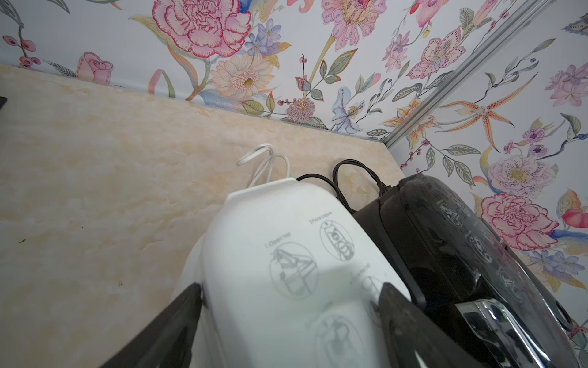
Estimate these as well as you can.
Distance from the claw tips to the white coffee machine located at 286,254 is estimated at 2 centimetres.
